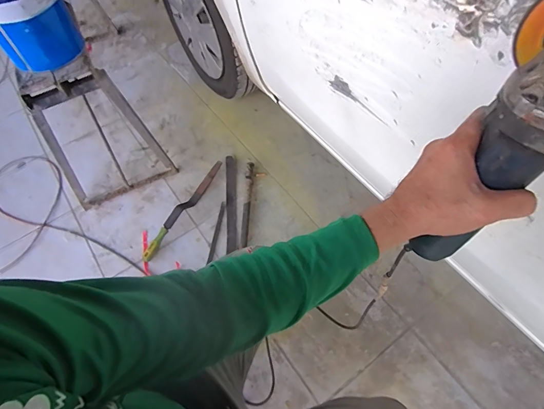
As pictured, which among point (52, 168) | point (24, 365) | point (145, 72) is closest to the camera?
point (24, 365)

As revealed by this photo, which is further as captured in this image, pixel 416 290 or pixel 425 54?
pixel 416 290

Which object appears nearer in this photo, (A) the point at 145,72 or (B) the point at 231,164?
(B) the point at 231,164

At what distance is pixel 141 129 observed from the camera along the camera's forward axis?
105.5 cm

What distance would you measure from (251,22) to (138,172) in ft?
2.254

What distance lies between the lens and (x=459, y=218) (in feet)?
0.981

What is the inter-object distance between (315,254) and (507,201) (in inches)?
6.83

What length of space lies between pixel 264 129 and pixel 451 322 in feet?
2.921

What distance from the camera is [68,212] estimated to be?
116.1 centimetres

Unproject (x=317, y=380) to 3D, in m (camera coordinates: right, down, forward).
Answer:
(0.111, 0.432, 0.829)

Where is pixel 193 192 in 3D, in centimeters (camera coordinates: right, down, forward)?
(-26.8, -3.9, 115.0)

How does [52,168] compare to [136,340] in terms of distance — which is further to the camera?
[52,168]

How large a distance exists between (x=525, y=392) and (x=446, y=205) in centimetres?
80.5

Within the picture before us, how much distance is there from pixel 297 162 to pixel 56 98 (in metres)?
0.726

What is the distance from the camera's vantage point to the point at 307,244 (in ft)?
1.153

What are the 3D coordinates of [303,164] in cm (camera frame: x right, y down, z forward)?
(11.0, -14.0, 117.7)

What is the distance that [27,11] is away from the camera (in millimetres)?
712

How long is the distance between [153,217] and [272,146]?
0.486 meters

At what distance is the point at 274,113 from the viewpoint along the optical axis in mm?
1337

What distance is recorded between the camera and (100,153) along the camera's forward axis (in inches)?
51.16

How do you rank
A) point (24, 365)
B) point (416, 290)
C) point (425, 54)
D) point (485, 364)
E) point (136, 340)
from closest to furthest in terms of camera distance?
point (24, 365)
point (136, 340)
point (425, 54)
point (485, 364)
point (416, 290)

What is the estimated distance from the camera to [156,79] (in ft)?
5.076

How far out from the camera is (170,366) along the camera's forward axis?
33.4 centimetres
